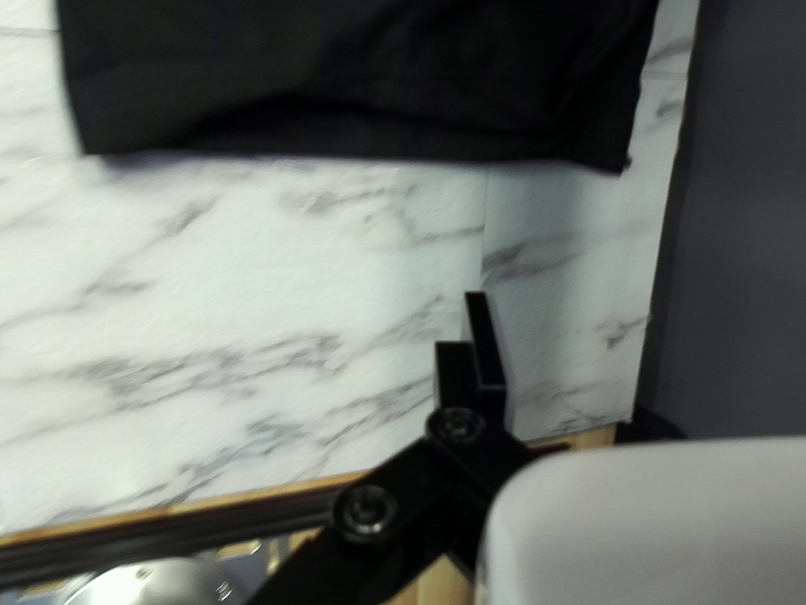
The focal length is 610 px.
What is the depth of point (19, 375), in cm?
33.3
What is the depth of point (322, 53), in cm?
32.3
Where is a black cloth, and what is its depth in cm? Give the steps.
Location: (455, 74)
Opposite edges: (66, 80), (638, 80)
Apparent size = 638 − 66 = 572 px
Actual size ≈ 34.4 cm
Depth = focal length × actual size ÷ apparent size = 610 × 34.4 ÷ 572 = 36.7 cm
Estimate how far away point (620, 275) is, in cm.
46.4
